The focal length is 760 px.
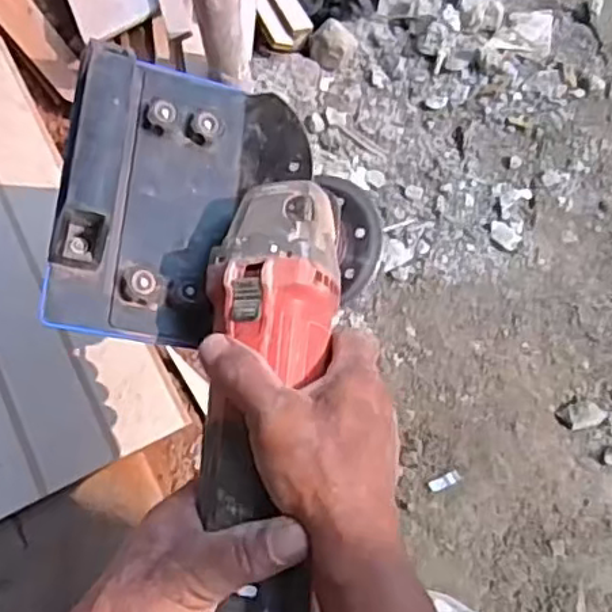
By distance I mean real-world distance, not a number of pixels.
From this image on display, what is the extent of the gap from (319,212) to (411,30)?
0.61 metres

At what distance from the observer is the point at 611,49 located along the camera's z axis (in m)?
0.94

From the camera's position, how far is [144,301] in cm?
43.6

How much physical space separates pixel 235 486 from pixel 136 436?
26.6cm

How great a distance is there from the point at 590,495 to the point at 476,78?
0.51 meters

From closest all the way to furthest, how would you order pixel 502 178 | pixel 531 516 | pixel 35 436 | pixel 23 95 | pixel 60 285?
pixel 60 285 → pixel 35 436 → pixel 531 516 → pixel 23 95 → pixel 502 178

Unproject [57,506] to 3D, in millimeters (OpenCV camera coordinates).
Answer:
(-197, 160, 593)

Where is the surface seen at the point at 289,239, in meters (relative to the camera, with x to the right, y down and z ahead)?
(-0.009, -0.035, 0.400)

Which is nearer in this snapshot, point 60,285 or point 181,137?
point 60,285

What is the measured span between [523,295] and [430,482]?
222mm

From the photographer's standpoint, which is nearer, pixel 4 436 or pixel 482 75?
pixel 4 436

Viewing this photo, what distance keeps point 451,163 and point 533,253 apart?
141mm

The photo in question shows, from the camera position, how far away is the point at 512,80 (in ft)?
3.07

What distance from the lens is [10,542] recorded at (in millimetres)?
583

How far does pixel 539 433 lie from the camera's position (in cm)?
72.6

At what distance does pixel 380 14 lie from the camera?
976 mm

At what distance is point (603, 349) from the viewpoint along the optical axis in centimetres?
76.8

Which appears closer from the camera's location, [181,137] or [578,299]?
[181,137]

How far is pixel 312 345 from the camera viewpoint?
40.1cm

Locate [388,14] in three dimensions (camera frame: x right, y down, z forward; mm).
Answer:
(104, -371, 974)

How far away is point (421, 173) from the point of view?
86.2 cm

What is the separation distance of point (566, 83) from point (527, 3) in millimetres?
132

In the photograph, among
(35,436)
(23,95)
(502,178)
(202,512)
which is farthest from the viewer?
(502,178)
